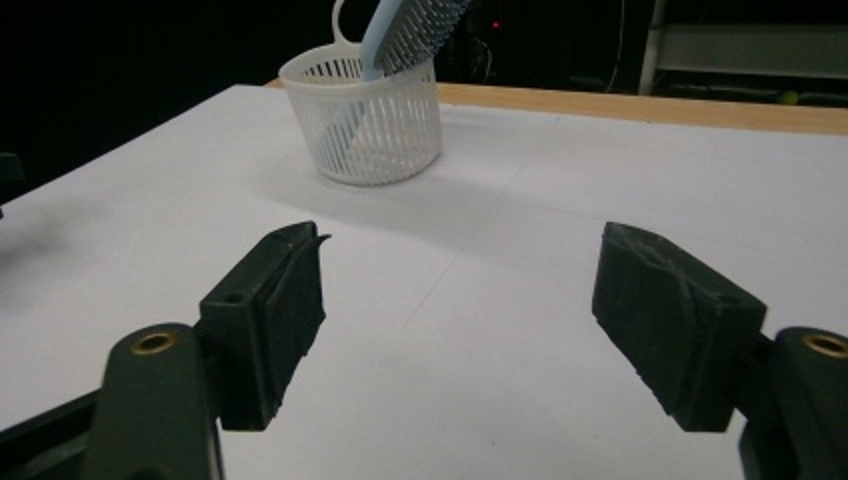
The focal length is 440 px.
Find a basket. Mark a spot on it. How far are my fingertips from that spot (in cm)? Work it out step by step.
Where the fingertips would meet: pixel (457, 265), depth ≈ 11.2 cm
Basket: pixel (369, 123), depth ≈ 33.6 cm
Forward = object depth − fingertip depth = 33.6 − 11.2 = 22.4 cm
Right of the fingertips ≈ -5.1 cm
Down from the fingertips ≈ -9.7 cm
Straight-line distance = √(forward² + right² + down²) = √(22.4² + (-5.1)² + (-9.7)²) = 24.9 cm
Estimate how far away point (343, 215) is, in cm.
35.6
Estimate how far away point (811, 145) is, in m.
0.327
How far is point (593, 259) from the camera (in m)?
0.274
